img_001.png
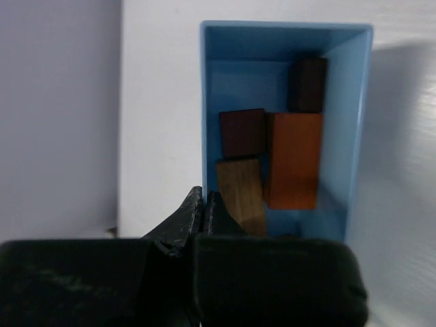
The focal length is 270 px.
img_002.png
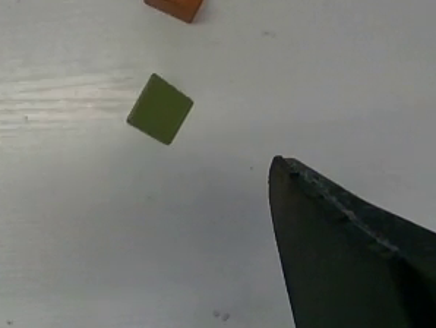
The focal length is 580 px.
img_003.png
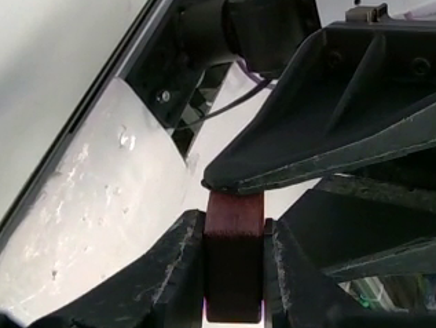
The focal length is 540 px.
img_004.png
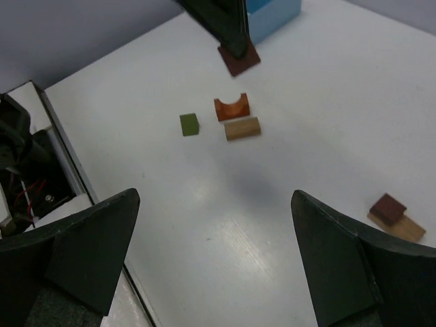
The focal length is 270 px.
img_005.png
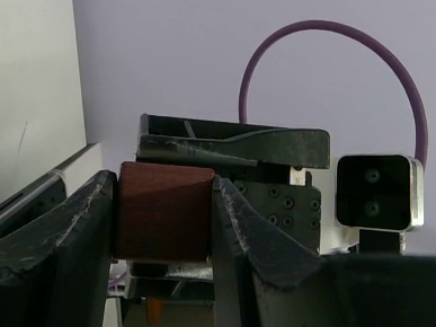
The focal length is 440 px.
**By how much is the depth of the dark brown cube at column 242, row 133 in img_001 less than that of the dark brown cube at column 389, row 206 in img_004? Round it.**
17 centimetres.

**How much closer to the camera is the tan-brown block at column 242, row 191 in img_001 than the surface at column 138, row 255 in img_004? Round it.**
22 centimetres.

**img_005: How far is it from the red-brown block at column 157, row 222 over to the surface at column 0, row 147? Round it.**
About 45 centimetres.

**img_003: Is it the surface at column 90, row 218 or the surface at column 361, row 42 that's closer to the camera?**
The surface at column 361, row 42.

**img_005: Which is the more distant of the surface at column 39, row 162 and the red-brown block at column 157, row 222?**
The surface at column 39, row 162.

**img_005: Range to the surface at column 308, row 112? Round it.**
About 81 centimetres.

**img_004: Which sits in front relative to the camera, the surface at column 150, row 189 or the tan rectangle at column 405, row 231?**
The tan rectangle at column 405, row 231.

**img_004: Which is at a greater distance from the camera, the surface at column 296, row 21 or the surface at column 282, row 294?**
The surface at column 296, row 21.

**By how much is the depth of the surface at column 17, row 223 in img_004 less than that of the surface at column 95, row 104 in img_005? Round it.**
39 centimetres.

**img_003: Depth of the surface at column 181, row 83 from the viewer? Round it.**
About 53 centimetres.

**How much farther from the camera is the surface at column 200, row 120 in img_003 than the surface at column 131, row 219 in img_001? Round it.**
9 centimetres.

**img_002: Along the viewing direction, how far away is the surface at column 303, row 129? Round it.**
About 34 centimetres.

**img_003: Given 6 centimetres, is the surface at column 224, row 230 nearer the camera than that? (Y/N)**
N.

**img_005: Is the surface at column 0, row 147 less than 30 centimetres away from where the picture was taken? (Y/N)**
N.

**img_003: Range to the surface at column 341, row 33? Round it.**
About 18 centimetres.

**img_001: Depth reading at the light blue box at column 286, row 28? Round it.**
About 12 centimetres.

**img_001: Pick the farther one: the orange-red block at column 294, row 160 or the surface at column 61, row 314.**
The orange-red block at column 294, row 160.

